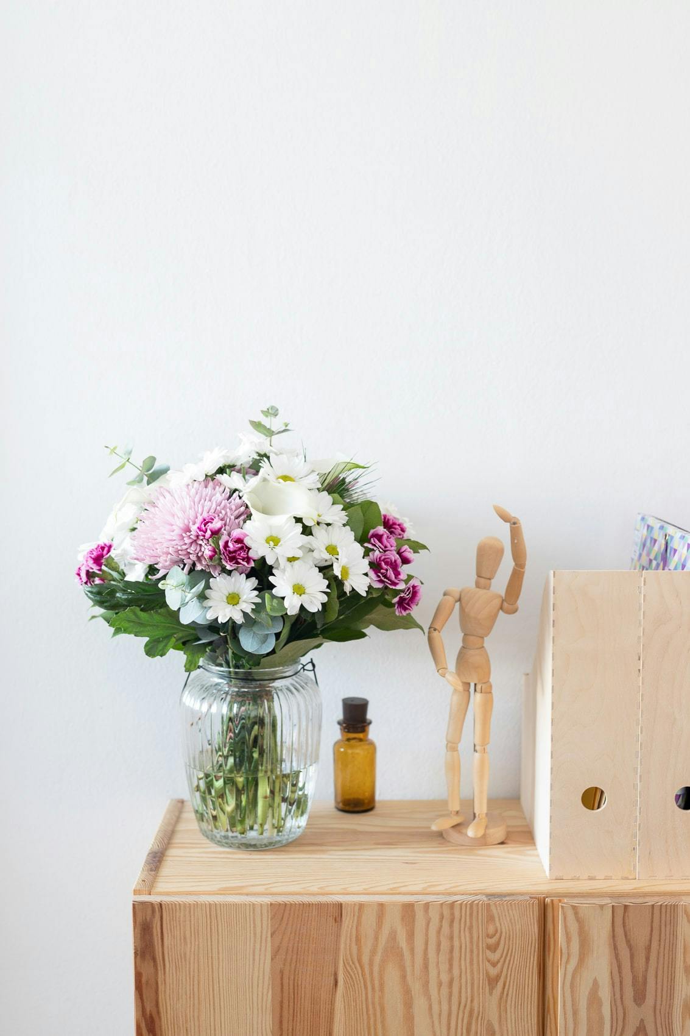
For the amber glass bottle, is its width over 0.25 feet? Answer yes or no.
no
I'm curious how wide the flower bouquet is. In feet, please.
1.1
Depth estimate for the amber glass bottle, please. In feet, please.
5.1
